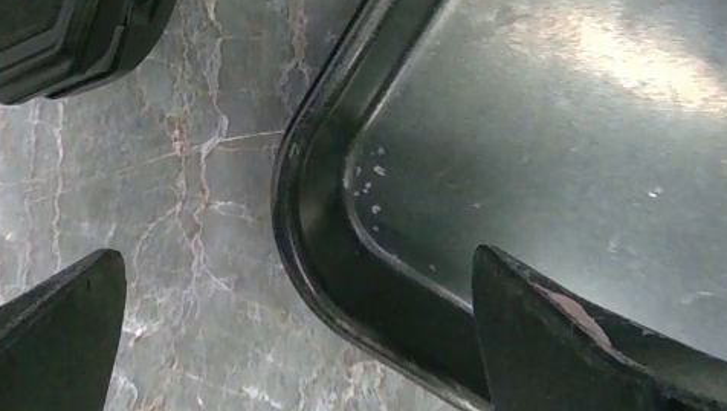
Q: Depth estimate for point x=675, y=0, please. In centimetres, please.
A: around 15.9 centimetres
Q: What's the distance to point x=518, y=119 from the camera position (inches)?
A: around 6.6 inches
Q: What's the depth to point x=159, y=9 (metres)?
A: around 0.144 metres
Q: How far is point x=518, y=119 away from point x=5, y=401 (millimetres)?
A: around 128 millimetres
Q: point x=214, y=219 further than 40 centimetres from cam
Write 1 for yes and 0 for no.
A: 0
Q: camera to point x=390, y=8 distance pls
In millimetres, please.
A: around 140 millimetres
